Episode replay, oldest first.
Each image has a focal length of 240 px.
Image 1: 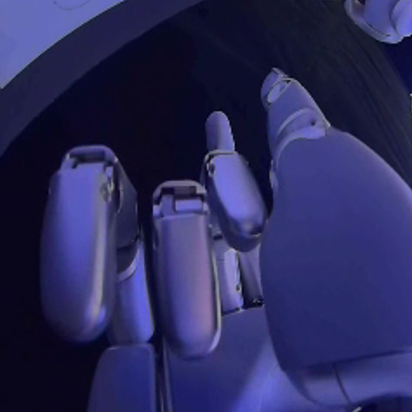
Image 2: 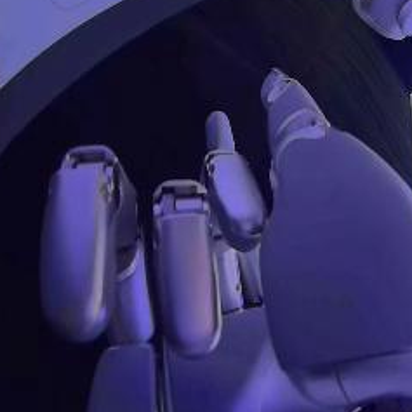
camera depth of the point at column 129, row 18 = 273 mm
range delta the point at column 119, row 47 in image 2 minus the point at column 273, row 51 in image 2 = -394 mm
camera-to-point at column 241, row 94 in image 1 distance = 588 mm
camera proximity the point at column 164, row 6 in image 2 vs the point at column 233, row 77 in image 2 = The point at column 164, row 6 in image 2
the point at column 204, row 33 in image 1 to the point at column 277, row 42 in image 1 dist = 332 mm
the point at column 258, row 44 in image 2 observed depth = 660 mm
